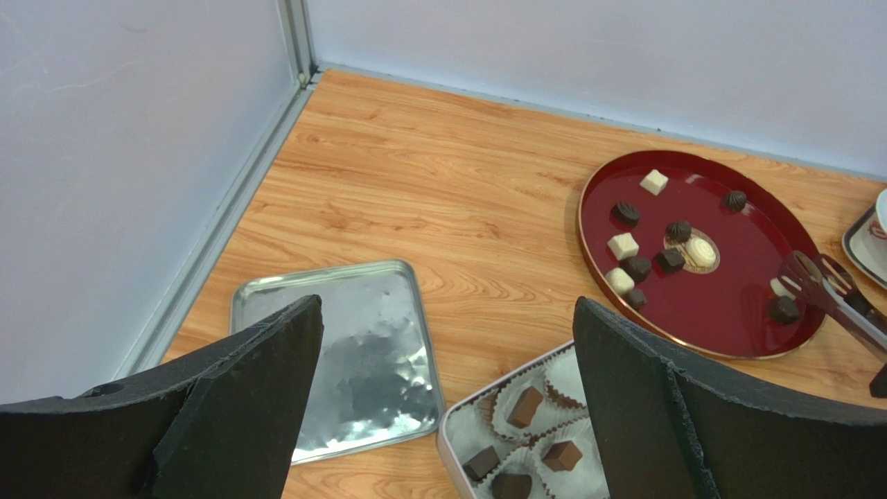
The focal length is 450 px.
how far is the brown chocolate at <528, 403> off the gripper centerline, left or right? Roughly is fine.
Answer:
Right 7 centimeters.
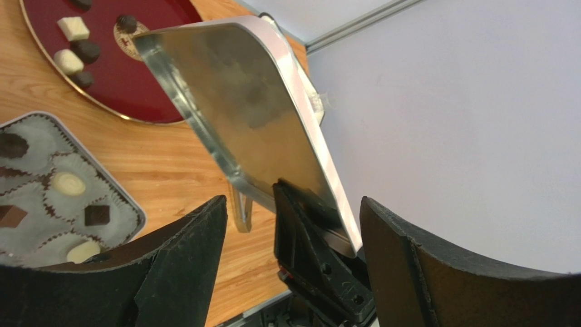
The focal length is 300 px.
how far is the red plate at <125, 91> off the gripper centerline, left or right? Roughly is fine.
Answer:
Left 26 centimeters.
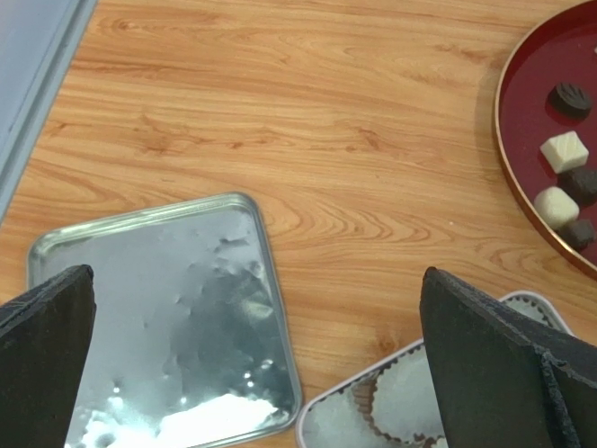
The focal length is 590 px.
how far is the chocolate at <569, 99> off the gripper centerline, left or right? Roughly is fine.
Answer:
Right 26 centimeters.
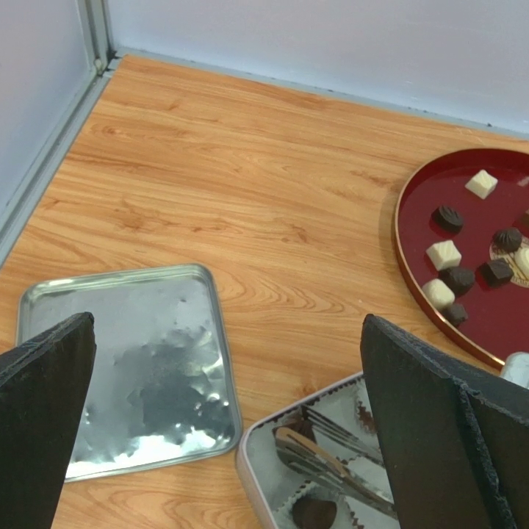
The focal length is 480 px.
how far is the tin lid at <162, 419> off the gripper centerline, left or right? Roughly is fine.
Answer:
Left 6 centimeters.
